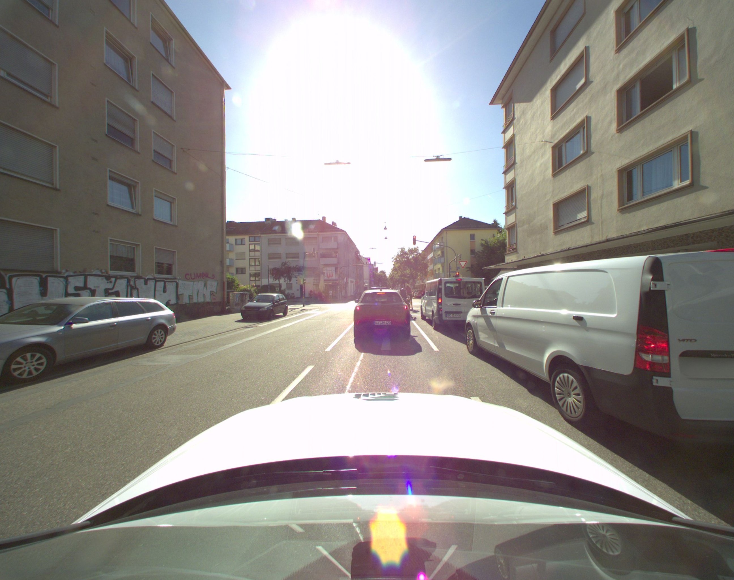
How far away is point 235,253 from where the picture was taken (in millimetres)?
52366

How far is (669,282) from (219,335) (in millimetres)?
11567

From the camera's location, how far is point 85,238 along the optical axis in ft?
33.0

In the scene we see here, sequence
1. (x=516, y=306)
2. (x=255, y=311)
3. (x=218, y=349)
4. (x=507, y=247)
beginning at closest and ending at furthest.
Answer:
(x=516, y=306), (x=218, y=349), (x=255, y=311), (x=507, y=247)

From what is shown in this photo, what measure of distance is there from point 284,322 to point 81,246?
7882 mm

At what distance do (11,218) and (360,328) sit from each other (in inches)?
423

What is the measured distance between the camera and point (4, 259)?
314 inches

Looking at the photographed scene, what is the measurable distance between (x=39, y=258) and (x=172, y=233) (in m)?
5.65

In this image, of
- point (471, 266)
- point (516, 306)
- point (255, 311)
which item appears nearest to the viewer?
point (516, 306)

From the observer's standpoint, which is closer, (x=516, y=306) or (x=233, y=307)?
(x=516, y=306)

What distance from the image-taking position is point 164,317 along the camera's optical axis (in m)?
8.24

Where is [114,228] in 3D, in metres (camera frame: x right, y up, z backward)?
(-10.45, 2.38, -11.15)

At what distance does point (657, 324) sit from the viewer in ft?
7.52

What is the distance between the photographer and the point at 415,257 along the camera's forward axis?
56.7 meters

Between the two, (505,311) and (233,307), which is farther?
(233,307)

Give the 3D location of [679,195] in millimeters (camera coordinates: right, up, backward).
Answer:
(8525, 2544, -7614)

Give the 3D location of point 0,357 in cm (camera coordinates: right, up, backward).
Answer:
(-629, -115, -465)

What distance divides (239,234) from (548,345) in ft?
185

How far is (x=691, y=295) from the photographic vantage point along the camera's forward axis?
7.68 ft

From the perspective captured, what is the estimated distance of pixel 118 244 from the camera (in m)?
11.4

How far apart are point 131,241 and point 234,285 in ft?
33.5

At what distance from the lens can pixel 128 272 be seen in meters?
11.9

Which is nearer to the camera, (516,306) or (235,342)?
(516,306)
